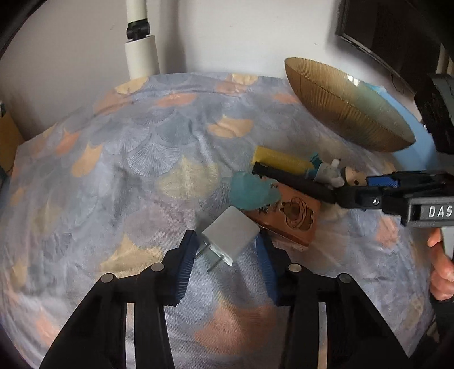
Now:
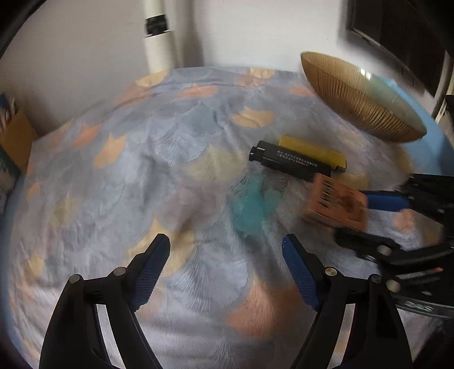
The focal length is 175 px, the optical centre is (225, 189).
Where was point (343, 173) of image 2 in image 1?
hidden
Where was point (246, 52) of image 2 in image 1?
[230, 58]
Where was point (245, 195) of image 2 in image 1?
[214, 212]
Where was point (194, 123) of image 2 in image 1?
[168, 133]
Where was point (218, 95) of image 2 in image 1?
[195, 103]
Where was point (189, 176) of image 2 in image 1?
[159, 190]
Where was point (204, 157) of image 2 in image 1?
[176, 170]
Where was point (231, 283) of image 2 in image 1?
[197, 301]
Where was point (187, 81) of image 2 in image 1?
[166, 88]
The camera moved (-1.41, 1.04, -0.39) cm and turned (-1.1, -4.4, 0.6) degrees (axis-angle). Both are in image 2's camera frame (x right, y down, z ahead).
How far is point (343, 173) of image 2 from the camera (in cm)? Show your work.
Same point in image 1: hidden, so can't triangulate
Depth ≈ 15.3 cm
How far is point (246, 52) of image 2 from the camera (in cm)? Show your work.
Same point in image 1: (230, 58)
Lens distortion: too large to triangulate
Depth ≈ 26.6 cm
